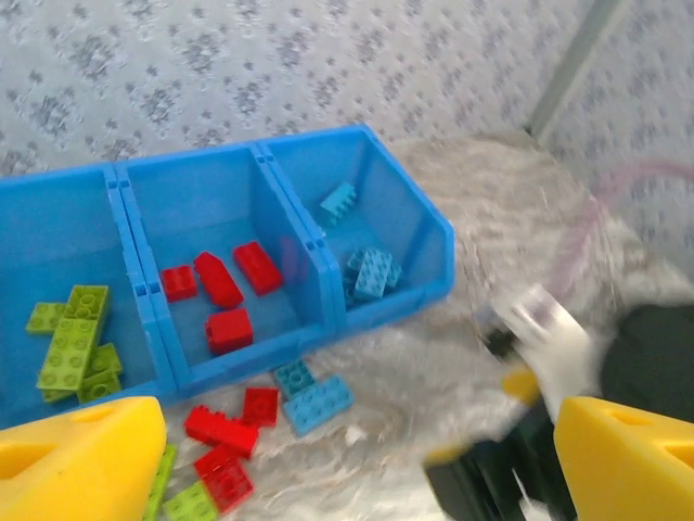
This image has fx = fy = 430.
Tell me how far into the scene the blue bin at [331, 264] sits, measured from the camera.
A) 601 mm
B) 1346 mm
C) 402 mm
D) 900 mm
C) 402 mm
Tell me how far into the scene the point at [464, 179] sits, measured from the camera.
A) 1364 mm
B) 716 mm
B) 716 mm
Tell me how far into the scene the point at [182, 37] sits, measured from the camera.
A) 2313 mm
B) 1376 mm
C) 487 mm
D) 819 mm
C) 487 mm
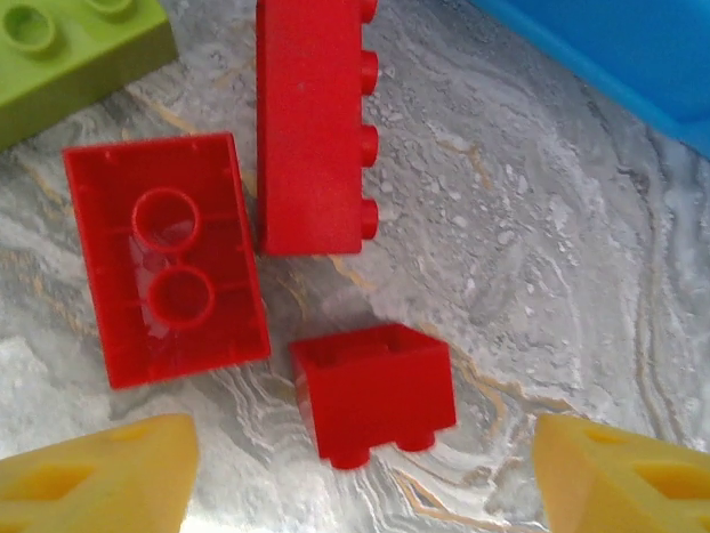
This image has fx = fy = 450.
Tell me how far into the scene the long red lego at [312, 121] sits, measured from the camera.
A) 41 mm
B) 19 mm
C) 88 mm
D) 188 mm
C) 88 mm
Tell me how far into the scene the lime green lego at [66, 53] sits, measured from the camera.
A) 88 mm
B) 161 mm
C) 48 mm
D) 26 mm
A) 88 mm
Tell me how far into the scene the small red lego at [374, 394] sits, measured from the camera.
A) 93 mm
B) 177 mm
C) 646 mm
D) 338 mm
A) 93 mm
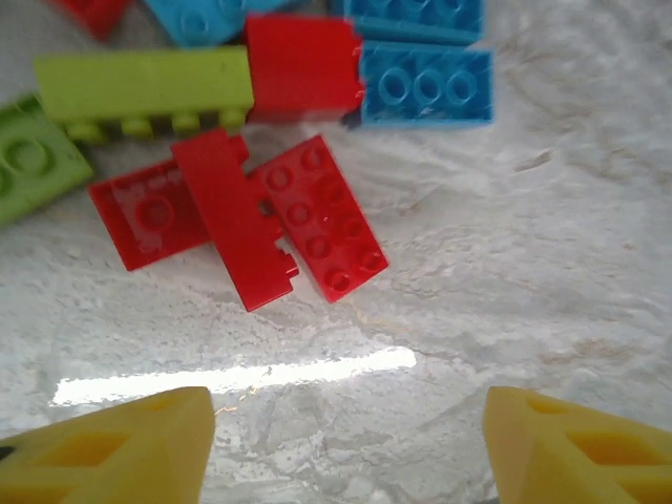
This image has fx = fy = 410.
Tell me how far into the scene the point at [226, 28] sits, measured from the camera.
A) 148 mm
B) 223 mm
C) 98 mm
A) 148 mm
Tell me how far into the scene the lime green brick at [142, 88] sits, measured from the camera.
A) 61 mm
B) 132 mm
B) 132 mm
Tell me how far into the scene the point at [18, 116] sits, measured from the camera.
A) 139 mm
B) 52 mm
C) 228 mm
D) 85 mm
A) 139 mm
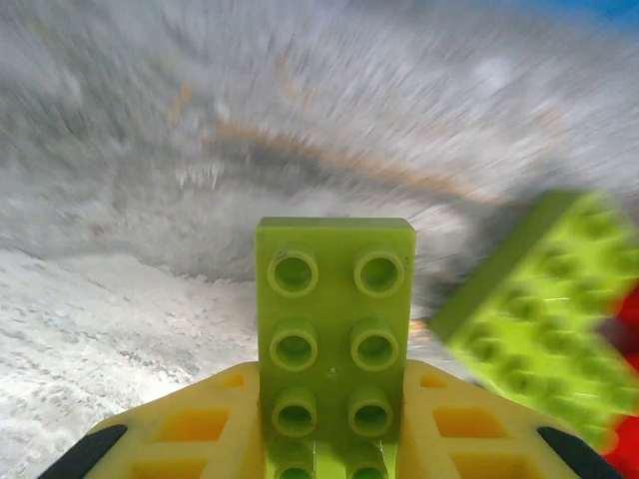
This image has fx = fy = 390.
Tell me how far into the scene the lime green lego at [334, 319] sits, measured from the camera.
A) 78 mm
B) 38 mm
A) 78 mm
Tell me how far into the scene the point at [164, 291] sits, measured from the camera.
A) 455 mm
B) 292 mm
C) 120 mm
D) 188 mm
C) 120 mm
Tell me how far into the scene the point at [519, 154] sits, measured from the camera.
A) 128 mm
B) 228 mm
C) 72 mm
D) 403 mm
A) 128 mm
